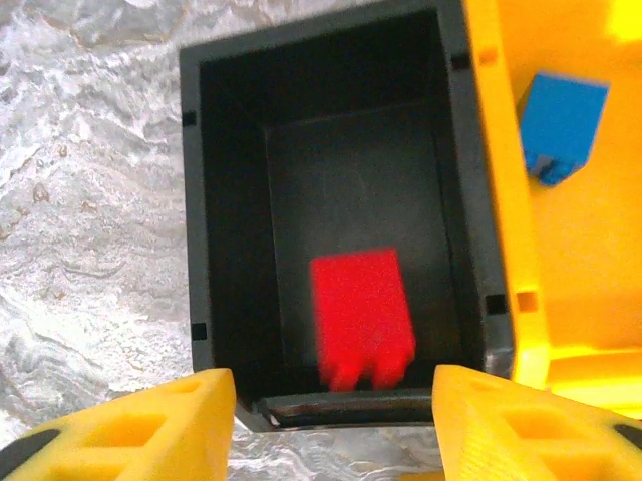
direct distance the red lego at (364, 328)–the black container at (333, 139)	0.114 m
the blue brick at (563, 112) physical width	0.032 m
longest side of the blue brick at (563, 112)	0.048 m
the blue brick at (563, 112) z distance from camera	0.177 m
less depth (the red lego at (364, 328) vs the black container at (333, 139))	the red lego
